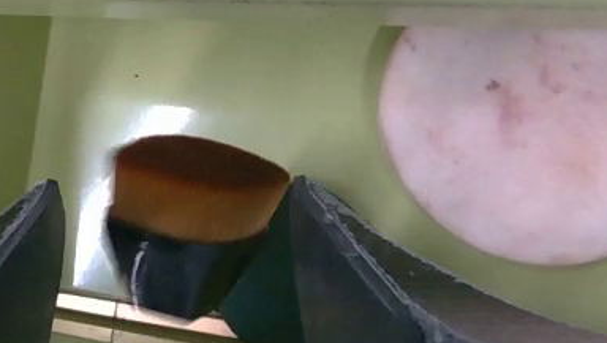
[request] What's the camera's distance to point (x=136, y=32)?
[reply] 9.1 inches
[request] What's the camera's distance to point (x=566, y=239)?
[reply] 7.9 inches
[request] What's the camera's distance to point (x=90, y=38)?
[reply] 9.1 inches
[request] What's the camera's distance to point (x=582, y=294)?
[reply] 8.3 inches
